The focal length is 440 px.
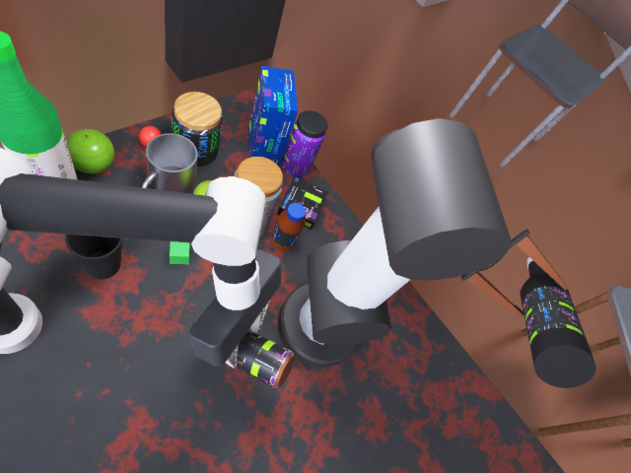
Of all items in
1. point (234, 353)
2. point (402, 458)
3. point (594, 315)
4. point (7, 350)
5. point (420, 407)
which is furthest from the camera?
point (594, 315)

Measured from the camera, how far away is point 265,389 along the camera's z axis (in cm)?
67.2

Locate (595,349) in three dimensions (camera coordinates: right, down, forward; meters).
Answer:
(1.205, 0.487, 1.877)

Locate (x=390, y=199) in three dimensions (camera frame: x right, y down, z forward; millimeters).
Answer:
(69, -34, 400)

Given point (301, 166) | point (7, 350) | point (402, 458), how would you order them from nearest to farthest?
1. point (7, 350)
2. point (402, 458)
3. point (301, 166)

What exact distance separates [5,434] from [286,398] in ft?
1.22

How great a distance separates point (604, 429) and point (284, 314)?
1.67m

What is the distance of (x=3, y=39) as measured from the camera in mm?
483

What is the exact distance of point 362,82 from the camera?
2311mm

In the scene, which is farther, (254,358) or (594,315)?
(594,315)

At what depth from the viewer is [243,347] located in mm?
582

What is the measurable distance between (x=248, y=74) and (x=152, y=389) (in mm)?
1784

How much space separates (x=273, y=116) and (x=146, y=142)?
24.6cm

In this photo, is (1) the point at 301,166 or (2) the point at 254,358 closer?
(2) the point at 254,358

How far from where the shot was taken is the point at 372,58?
2.44 metres

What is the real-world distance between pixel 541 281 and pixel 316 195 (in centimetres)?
42.5

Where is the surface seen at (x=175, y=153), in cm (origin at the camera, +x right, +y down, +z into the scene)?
(-25.1, -15.0, 78.5)

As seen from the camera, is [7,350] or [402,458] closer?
[7,350]

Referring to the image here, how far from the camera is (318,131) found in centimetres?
78.3

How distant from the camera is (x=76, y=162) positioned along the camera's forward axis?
0.72 meters

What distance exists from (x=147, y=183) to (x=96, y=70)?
4.815 feet

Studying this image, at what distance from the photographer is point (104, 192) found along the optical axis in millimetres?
353

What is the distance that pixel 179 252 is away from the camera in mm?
709
